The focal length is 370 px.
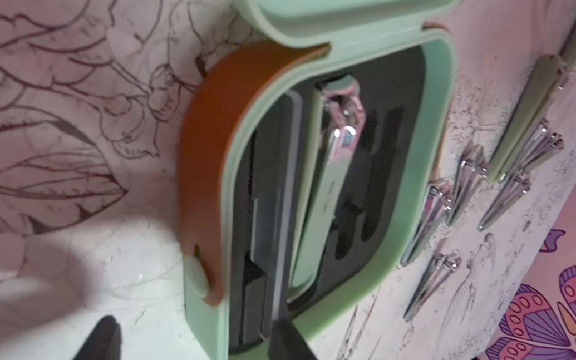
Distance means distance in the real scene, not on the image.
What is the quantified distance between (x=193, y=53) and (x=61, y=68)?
3.2 centimetres

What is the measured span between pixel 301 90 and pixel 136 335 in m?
0.086

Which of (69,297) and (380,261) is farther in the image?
(380,261)

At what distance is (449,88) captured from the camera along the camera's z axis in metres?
0.150

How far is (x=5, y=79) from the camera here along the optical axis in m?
0.060

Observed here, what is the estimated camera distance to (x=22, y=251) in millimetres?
77

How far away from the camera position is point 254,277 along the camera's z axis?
0.125m

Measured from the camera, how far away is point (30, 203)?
7.3cm

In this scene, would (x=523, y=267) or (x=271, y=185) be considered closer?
(x=271, y=185)

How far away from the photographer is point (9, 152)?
0.066 m

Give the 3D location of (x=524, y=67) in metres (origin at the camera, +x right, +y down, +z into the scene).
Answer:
(0.143, -0.069, 0.270)

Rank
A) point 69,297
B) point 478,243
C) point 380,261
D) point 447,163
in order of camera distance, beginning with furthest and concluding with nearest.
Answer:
point 478,243
point 447,163
point 380,261
point 69,297

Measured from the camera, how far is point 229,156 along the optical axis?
0.085m

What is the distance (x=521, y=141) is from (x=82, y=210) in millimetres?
295

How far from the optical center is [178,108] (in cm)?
9.1

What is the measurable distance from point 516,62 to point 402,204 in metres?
0.136

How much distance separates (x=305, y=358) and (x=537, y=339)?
27.86 inches

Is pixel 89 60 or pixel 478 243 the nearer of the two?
pixel 89 60

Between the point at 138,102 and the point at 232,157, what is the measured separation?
26 mm

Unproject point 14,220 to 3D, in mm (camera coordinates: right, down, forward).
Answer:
(-59, 9, 72)

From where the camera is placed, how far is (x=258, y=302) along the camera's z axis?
13.4cm

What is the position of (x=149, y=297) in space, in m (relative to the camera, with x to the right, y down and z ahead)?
(-0.043, 0.034, 0.114)

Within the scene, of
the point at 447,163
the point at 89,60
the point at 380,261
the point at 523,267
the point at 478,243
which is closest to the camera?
the point at 89,60
